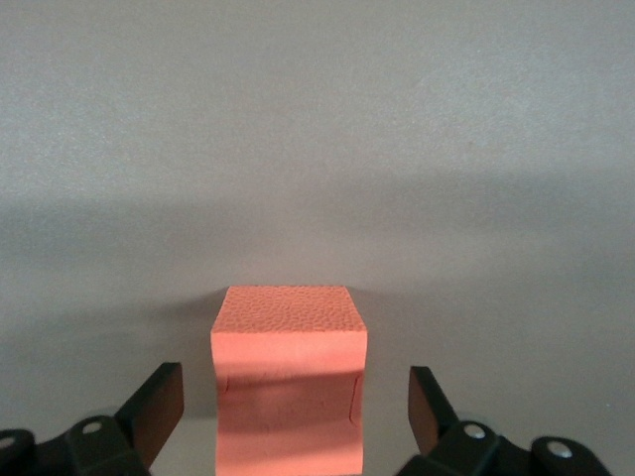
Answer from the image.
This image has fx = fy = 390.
How far away from the viewer does the surface at (158, 29) sit? Measure in mm. Digits only.
Answer:
167
how far away is the surface at (218, 21) from the camera in this shot
Measure in mm. Digits only.
Answer:
168
Camera-to-surface at (485, 413) range? Measure in mm. Digits only.
Answer:
215
How far off is the surface at (287, 247) from whoever took this picture? Measure in mm. Digits only.
Answer:
189
Distance between the surface at (485, 413) and the surface at (380, 38) please
Measure in mm. Digits only.
Answer:
205
What's the z-distance of the surface at (254, 22) from the camera? Measure in mm. Digits only.
Answer:
170
Quick one: depth of the surface at (117, 38)? Measure in mm. Digits only.
Answer:
167
